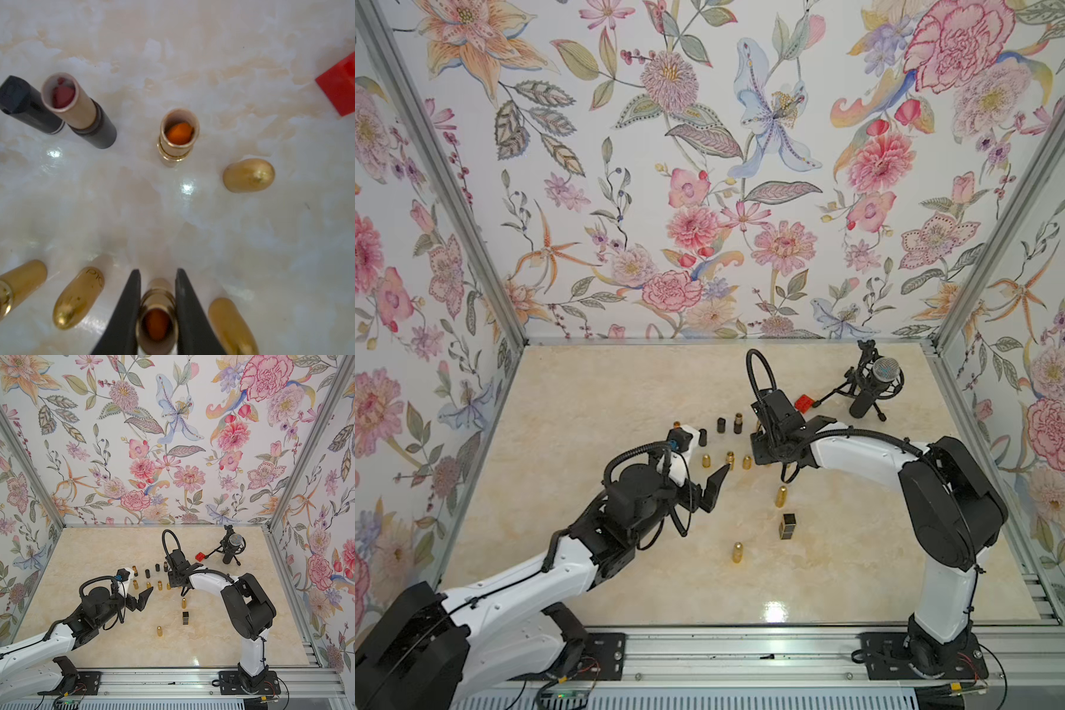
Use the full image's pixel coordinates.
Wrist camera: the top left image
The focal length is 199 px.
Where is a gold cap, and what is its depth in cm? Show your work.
Position in the image: (249, 175)
Edge pixels: (247, 159), (250, 192)
Apparent size = √((250 - 247)² + (192 - 159)²) = 33 px
Physical size ≈ 1.7 cm
Depth = focal length · physical size / apparent size = 199 · 1.7 / 33 = 10.3 cm
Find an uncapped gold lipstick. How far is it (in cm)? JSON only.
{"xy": [157, 320], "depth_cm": 7.3}
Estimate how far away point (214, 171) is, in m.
0.14
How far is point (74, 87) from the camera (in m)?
0.09
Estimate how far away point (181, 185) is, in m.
0.14
